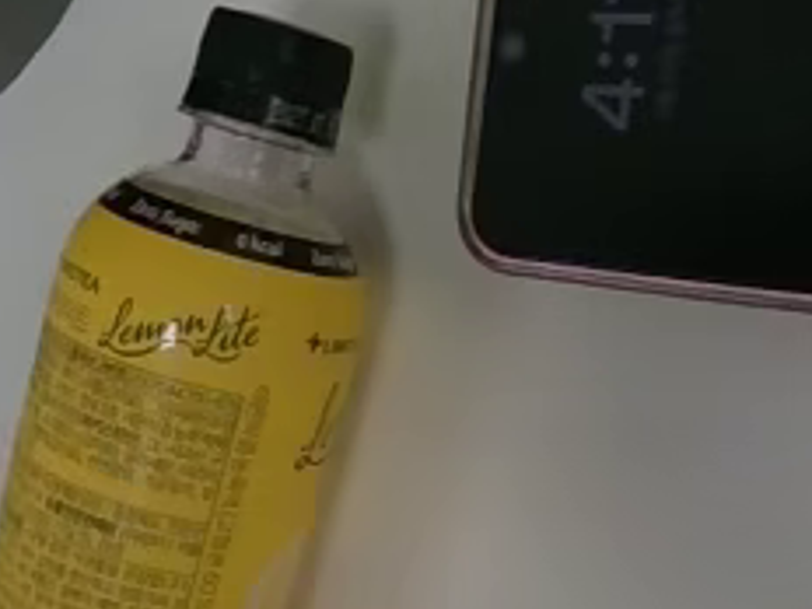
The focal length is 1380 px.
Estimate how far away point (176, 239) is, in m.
0.26
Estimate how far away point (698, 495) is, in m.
0.27
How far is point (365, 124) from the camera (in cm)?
30.4
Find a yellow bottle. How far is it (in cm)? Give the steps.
Position in the image: (194, 365)
Edges: (13, 468), (306, 538)
Size in the image = √((306 - 13)² + (538 - 468)²) = 301 px
Physical size ≈ 6.0 cm
Depth = focal length × physical size / size in the image = 1380 × 6.0 / 301 = 27.5 cm
